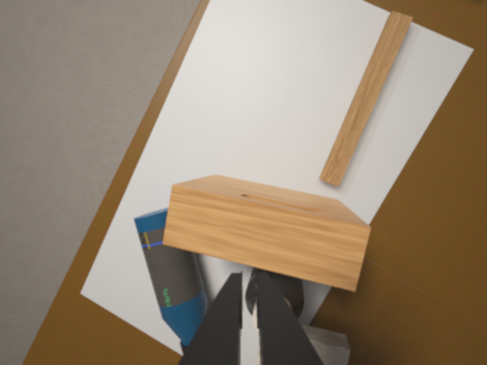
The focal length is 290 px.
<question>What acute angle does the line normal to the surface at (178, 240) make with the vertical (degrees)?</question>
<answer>0</answer>
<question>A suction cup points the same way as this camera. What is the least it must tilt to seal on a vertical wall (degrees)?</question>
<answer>80</answer>
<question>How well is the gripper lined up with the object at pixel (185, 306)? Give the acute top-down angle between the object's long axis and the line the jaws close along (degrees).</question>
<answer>76</answer>
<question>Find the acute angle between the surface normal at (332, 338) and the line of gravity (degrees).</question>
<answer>90</answer>
